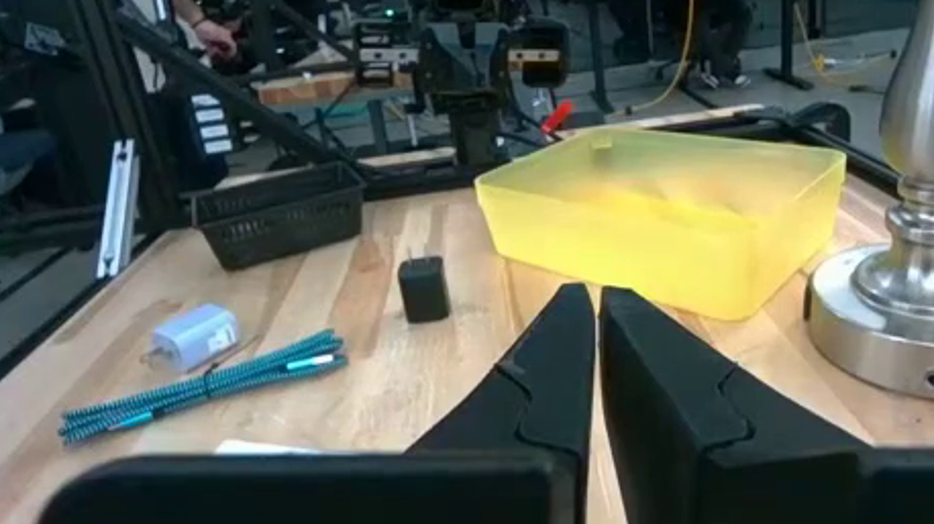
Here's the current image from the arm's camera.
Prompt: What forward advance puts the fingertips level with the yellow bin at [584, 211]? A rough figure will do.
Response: 35 centimeters

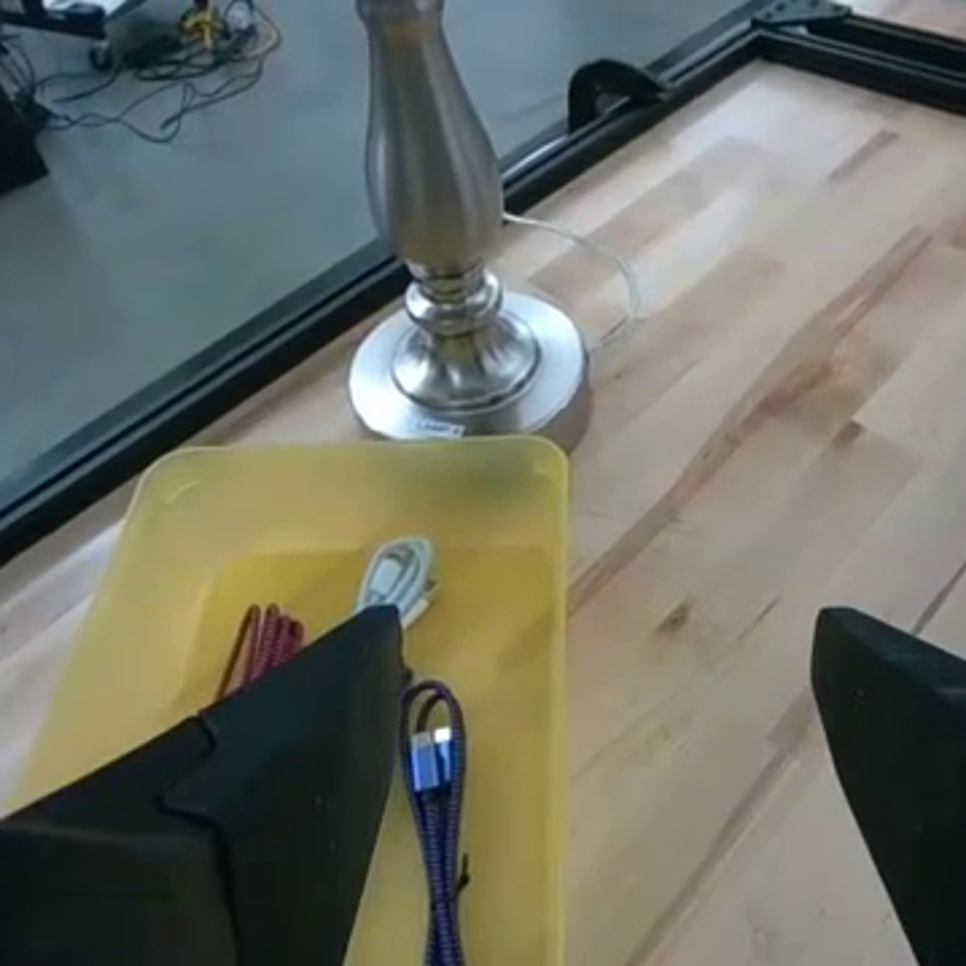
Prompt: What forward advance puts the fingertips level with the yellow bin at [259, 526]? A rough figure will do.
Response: 28 centimeters

